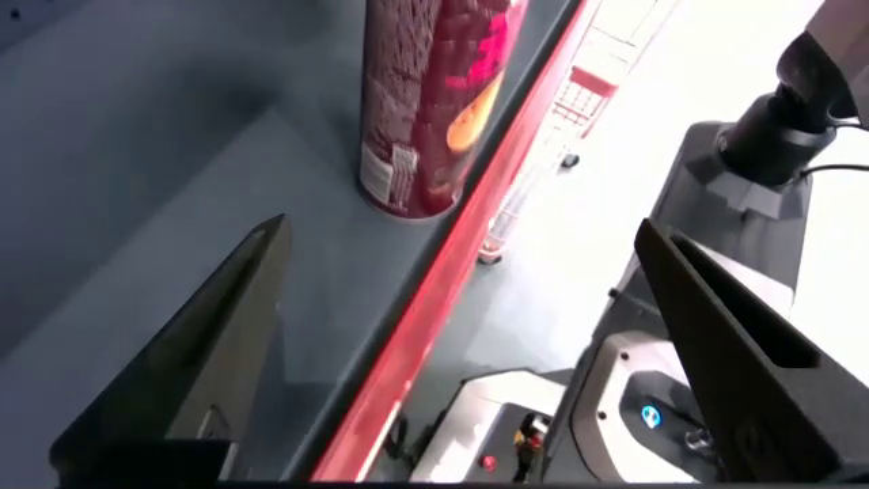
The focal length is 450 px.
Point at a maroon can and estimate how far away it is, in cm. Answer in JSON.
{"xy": [439, 41], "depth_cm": 16.7}
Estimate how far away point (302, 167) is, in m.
0.274
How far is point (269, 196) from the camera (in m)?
0.261
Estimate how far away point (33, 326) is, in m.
0.209
